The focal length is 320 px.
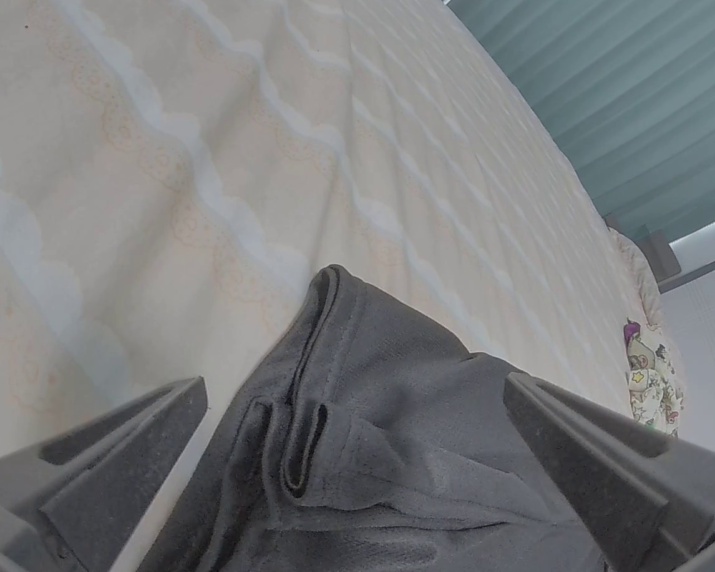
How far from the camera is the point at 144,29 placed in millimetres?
117

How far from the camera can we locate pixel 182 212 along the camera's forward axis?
0.12 meters

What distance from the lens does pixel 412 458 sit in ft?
0.39

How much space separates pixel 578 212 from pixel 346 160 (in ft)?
2.74

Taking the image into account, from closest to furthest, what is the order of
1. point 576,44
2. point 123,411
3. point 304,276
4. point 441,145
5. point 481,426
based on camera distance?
point 123,411 → point 304,276 → point 481,426 → point 441,145 → point 576,44

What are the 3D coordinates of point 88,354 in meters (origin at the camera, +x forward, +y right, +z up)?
(0.081, -0.081, -0.024)

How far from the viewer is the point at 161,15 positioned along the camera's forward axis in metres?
0.13

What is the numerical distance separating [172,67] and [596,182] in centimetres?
196.4

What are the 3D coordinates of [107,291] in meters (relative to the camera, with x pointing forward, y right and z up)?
(0.089, -0.081, -0.005)

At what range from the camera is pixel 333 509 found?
100 mm

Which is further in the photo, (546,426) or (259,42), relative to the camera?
(259,42)

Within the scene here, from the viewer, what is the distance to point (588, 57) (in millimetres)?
1025

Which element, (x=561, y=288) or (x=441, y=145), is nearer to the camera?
(x=441, y=145)

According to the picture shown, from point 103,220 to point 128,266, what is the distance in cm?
1.9

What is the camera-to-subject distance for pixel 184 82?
0.419ft

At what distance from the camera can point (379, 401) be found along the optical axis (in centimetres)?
13.8

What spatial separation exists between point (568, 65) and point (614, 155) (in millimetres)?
543

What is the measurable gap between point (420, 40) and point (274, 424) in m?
0.55

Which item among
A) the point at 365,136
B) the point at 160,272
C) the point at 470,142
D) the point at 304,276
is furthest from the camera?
the point at 470,142

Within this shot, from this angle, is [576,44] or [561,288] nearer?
[561,288]

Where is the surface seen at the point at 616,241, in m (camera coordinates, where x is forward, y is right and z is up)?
(1.299, 1.248, 0.162)

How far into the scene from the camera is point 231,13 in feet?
0.53

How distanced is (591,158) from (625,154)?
0.631ft
